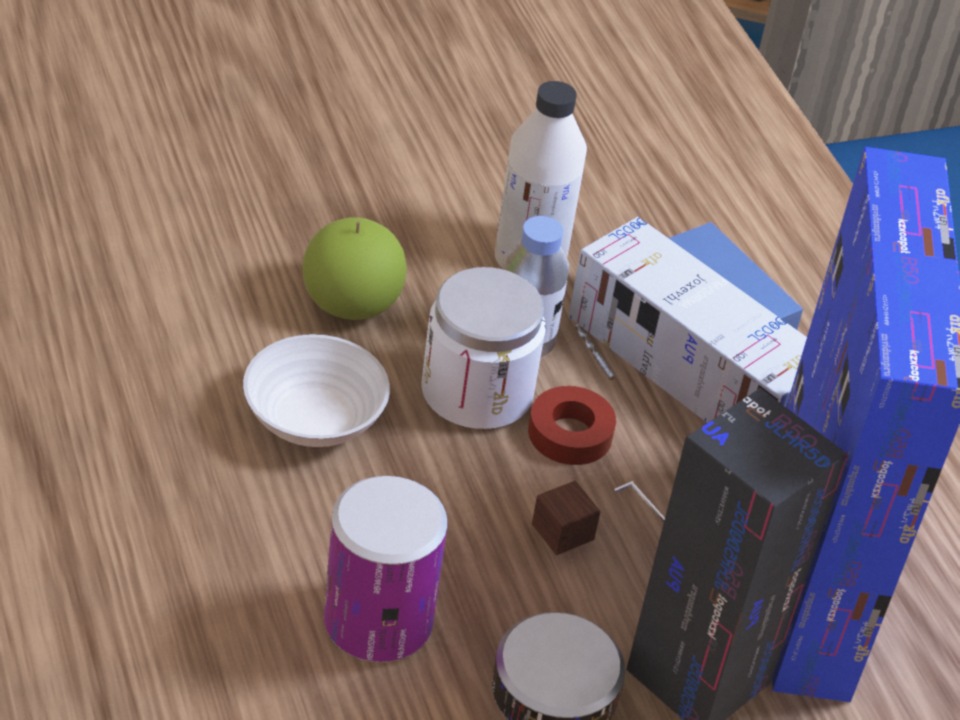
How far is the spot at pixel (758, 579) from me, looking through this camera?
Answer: about 1.21 m
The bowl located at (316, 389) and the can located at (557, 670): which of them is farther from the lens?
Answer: the bowl
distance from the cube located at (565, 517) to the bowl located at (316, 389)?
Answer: about 0.23 m
